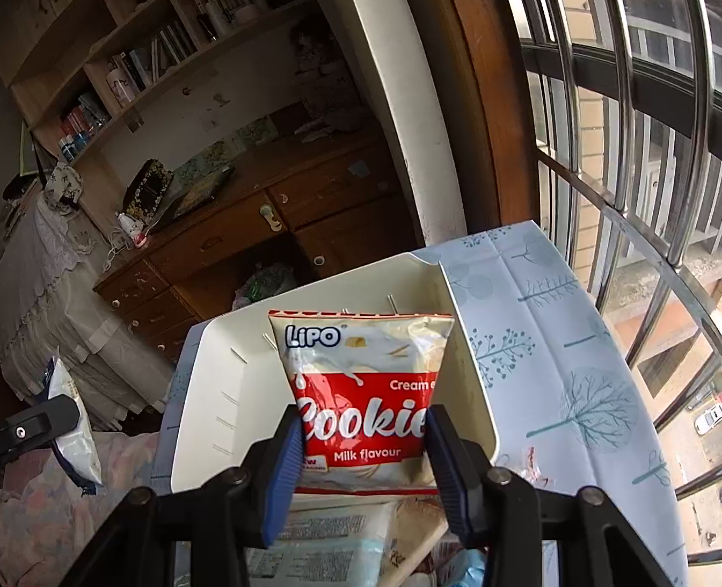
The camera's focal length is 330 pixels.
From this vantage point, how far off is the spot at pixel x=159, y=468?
38.0 centimetres

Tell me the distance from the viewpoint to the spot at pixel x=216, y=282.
128.2 centimetres

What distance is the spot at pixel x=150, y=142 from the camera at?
112.4 centimetres

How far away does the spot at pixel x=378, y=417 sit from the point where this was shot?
10.7 centimetres

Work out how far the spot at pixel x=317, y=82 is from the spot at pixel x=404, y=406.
121.3 centimetres

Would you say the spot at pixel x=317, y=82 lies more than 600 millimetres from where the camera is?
yes

